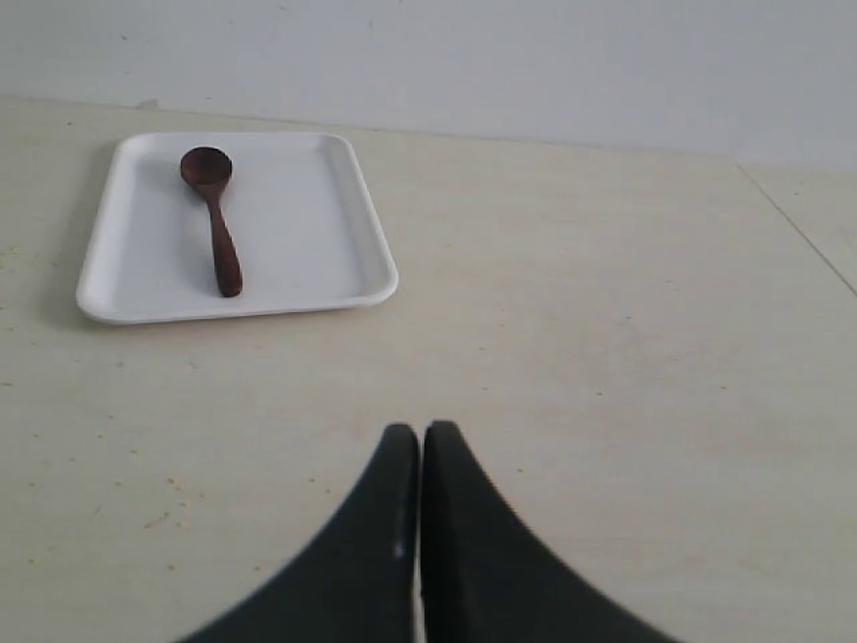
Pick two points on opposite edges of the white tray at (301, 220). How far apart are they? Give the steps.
True span ≈ 19.5 cm
Edge pixels: (93, 232), (374, 212)
Span in the image = √((374 - 93)² + (232 - 212)²) = 282 px
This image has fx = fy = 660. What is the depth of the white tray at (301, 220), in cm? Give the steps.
Distance from the camera = focal length × true span / span in the image = 660 × 19.5 / 282 = 45.6 cm
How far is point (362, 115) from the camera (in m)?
0.651
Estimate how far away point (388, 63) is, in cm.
61.8
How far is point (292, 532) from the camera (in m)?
0.296
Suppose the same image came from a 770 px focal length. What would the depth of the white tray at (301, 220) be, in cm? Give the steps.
Distance from the camera = focal length × true span / span in the image = 770 × 19.5 / 282 = 53.2 cm
